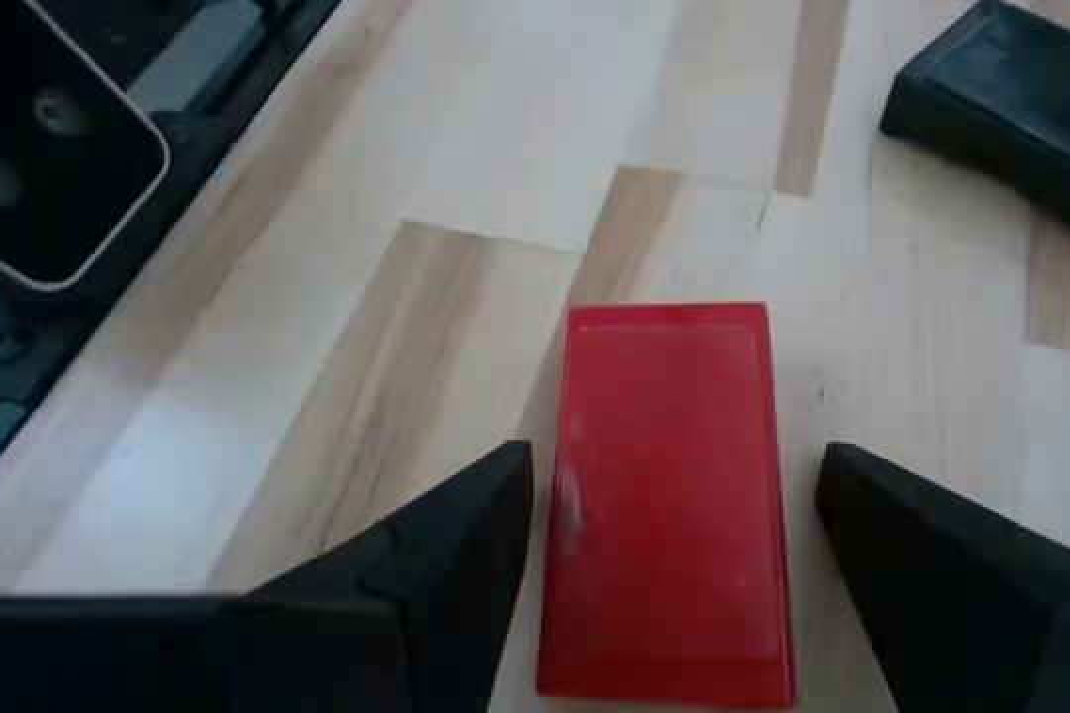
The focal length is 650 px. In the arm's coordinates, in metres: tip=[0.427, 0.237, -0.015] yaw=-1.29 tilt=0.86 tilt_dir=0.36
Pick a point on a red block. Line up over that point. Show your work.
Red block: at (664, 630)
Spot straight below the gripper: (684, 473)
Error right in the picture: about -0.003 m
Error up in the picture: about -0.026 m
Picture right, in the arm's axes = (cos(yaw), sin(yaw)) = (cos(-1.29), sin(-1.29)) = (0.277, -0.961)
Picture up, in the arm's axes = (-sin(yaw), cos(yaw)) = (0.961, 0.277)
Move = error right * picture right + error up * picture up = -0.003 * (0.277, -0.961) + (-0.026) * (0.961, 0.277) = (-0.026, -0.004) m
New position = tip + move = (0.427, 0.237) + (-0.026, -0.004) = (0.401, 0.233) m
Length of the move = sqrt((-0.026)^2 + (-0.004)^2) = 0.026 m
Lined up before the move (within 0.02 m)? 0.026 >= 0.02, so no
